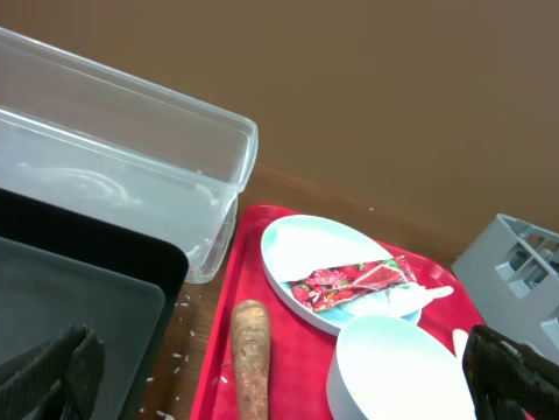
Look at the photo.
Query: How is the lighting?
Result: The light is uneven, with the white bowl and plate looking overexposed while the brown background is dimmer.
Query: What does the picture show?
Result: A red tray holding a pale plate with a red patterned wrapper, a white bowl and a long brownish item sits on a wooden surface, beside a black tray, clear plastic containers and a grey plastic holder.
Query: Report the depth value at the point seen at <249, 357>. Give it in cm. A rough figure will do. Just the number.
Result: 26
